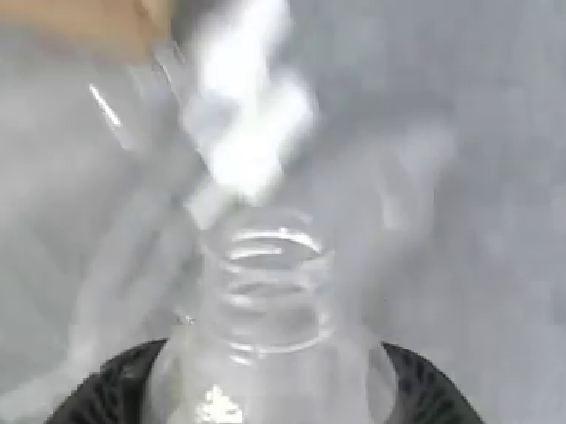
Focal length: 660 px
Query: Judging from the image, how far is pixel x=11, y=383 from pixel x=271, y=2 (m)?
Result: Straight line: 0.158 m.
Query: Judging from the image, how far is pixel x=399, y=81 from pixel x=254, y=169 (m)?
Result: Straight line: 0.062 m.
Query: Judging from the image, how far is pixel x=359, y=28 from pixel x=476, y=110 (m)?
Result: Straight line: 0.054 m.
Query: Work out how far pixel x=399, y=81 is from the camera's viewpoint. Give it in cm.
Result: The depth is 24.6 cm.
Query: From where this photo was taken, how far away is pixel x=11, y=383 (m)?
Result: Its depth is about 0.226 m.
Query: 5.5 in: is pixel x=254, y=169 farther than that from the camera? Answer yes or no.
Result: Yes.
